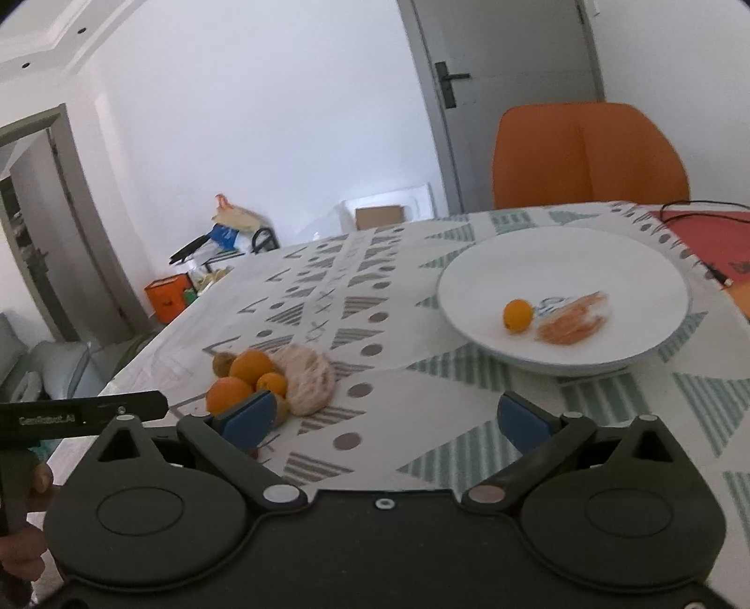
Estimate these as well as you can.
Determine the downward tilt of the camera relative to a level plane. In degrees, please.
30°

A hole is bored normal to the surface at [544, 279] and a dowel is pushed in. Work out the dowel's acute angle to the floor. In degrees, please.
75°

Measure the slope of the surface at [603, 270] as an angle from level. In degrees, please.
26°

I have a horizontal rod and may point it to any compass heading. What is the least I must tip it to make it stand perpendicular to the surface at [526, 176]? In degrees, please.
25°

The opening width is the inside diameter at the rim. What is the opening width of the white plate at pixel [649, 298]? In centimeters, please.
19.4 cm

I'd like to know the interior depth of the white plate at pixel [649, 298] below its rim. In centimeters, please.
3.2 cm

